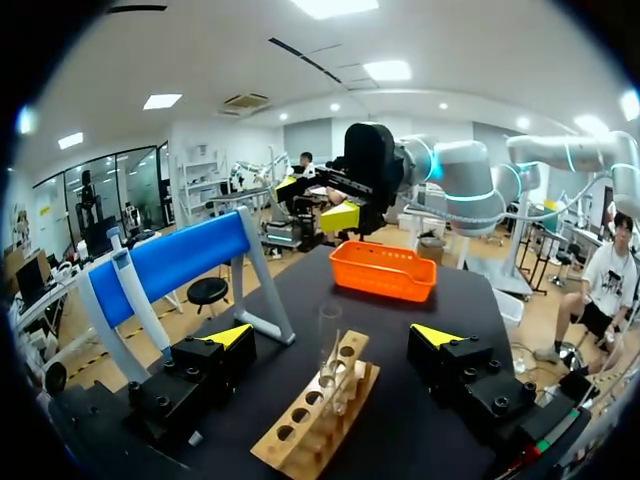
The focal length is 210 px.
Q1. What's the z-distance of the spot at pixel (x=364, y=75) from the camera?
a. 3.76 metres
b. 2.45 metres
A1. b. 2.45 metres

Q2. i need the depth for the spot at pixel (x=322, y=110)
a. 14.39 metres
b. 7.88 metres
c. 4.32 metres
A2. c. 4.32 metres

Q3. Checking: how far is the spot at pixel (x=263, y=320) from my camera right now?
a. 0.17 metres
b. 0.11 metres
c. 0.45 metres
d. 0.28 metres
A3. c. 0.45 metres

Q4. For the spot at pixel (x=170, y=152) and the spot at pixel (x=195, y=296), whose distance to the camera is larger?
a. the spot at pixel (x=195, y=296)
b. the spot at pixel (x=170, y=152)
A4. b. the spot at pixel (x=170, y=152)

